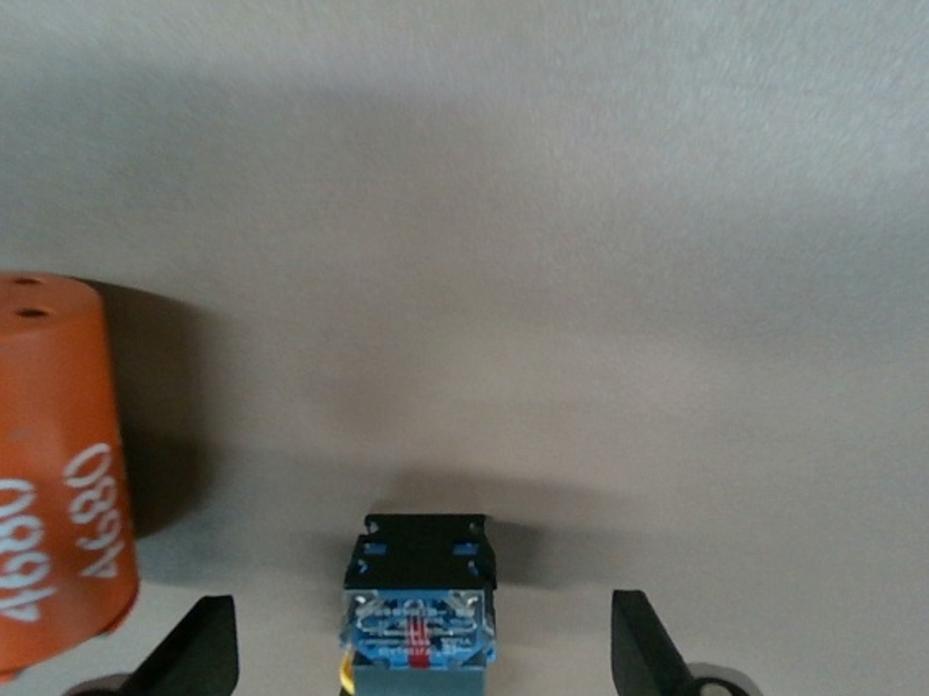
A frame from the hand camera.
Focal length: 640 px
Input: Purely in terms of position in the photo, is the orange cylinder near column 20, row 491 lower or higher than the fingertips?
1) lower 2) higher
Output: 2
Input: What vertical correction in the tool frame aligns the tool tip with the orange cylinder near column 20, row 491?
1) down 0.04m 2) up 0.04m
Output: 2
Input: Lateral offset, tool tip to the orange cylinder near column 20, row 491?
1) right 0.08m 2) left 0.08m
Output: 2
